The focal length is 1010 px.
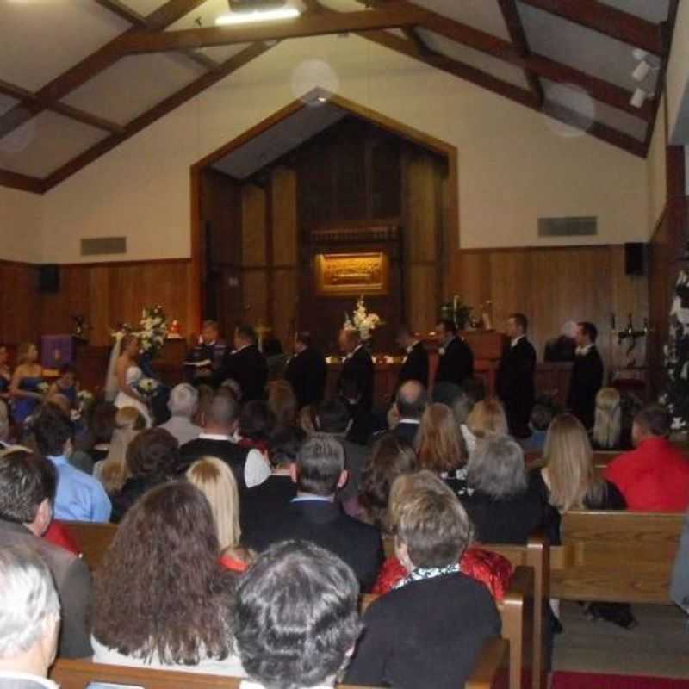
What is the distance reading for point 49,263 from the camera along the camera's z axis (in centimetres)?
1539

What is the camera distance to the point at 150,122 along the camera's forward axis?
15.0 m

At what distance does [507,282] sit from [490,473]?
9.87m

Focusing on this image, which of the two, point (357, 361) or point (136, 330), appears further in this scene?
point (136, 330)

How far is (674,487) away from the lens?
17.0 ft

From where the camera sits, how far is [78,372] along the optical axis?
1363cm

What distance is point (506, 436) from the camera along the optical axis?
14.7 feet

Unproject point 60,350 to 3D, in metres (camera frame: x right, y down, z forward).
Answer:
(-3.85, 0.08, 13.75)

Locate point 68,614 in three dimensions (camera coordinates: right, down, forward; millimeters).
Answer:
(-775, 758, 2848)

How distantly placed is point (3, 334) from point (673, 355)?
9.77 m

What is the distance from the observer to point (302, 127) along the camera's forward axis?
15.6m

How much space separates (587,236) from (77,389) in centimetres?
703

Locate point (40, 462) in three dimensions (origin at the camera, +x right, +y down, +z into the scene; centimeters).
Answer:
(-95, 37, 317)

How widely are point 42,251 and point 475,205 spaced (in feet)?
21.5

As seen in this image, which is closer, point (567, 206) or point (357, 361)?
point (357, 361)

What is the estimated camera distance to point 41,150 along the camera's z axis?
14.4m

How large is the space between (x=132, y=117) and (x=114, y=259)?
6.91ft

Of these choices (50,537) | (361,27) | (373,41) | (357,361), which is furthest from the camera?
(373,41)

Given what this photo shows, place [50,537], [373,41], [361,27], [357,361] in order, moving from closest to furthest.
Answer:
1. [50,537]
2. [357,361]
3. [361,27]
4. [373,41]

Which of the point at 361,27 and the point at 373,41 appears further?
the point at 373,41

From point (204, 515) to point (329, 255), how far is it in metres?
13.7

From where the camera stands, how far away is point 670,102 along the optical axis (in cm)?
827

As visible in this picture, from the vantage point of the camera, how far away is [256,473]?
5.09m
